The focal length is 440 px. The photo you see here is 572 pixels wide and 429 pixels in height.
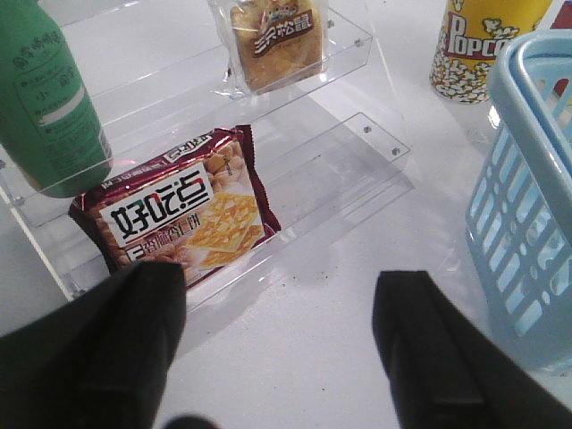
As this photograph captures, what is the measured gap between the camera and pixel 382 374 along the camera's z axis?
0.36 m

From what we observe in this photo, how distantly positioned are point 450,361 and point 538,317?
287mm

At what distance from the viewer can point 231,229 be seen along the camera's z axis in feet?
1.23

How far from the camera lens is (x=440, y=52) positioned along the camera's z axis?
1.792ft

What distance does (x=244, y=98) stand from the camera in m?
0.39

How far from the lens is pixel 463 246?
0.43m

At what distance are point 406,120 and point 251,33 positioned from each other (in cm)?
26.7

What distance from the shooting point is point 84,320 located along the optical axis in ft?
0.27

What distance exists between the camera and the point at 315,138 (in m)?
0.53

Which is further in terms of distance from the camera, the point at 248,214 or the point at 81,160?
the point at 248,214

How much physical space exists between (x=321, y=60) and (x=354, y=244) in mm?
180

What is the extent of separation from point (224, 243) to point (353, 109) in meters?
0.27

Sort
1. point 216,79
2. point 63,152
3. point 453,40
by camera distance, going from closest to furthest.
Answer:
point 63,152 < point 453,40 < point 216,79

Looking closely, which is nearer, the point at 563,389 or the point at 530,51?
the point at 530,51

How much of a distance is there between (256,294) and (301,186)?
13.7 cm

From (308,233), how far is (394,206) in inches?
3.88

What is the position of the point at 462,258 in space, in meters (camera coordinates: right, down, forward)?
(0.169, 0.062, 0.425)

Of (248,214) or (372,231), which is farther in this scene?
(372,231)

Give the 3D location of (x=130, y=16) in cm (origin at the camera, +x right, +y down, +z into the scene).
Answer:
(-24.4, -27.8, 68.9)

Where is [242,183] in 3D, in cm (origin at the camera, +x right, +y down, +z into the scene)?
(-3.7, -0.9, 36.4)

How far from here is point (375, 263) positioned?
0.42 metres

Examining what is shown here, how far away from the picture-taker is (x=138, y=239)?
324 millimetres

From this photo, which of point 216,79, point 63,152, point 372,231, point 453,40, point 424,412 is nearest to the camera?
point 424,412
